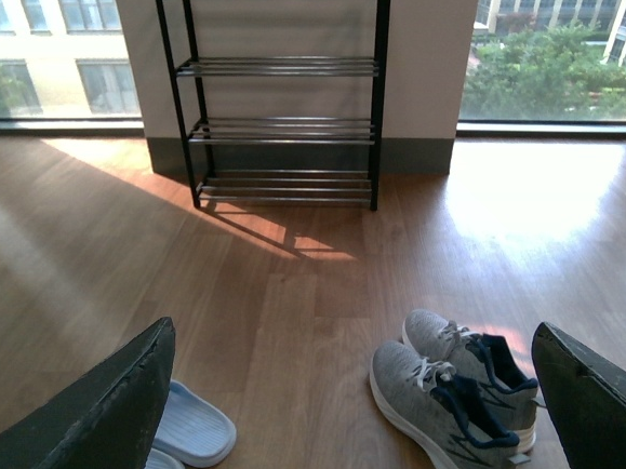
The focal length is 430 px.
Give me the range from the camera to the sneakers at (449, 399). In inches, please.
roughly 21.2 in
Give me the range from the camera to the spot at (476, 193). In inches, please.
roughly 47.7 in
Give me the range from the camera to the spot at (44, 226). In inches, please.
roughly 43.3 in
Give me the range from the camera to the spot at (50, 347). In inches, please.
roughly 30.1 in
Give me the range from the camera to the spot at (98, 409). In inches, please.
roughly 2.7 in
Give me the range from the camera to the spot at (65, 153). In inches, please.
roughly 59.2 in
Could you tell me how far apart the spot at (74, 287) and the spot at (50, 347) really are, in inches?
roughly 6.4 in
